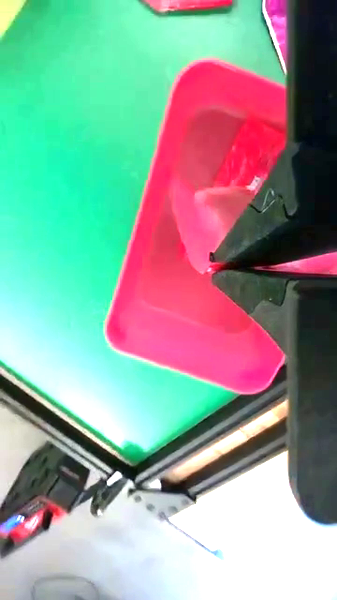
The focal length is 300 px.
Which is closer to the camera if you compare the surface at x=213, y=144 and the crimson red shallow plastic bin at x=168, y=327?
the surface at x=213, y=144
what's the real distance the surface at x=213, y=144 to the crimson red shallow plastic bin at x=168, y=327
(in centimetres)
~14.0 cm
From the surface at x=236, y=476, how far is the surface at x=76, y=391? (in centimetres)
~20.4 cm
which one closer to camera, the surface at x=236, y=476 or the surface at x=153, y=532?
the surface at x=236, y=476
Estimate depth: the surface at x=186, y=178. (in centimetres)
~21.6 cm
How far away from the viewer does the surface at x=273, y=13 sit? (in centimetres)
~18.3 cm
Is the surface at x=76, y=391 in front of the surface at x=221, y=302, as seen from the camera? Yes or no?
no
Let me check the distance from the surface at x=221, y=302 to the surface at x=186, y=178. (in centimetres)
~10.2 cm
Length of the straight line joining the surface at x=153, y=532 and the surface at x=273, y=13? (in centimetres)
~226.2 cm
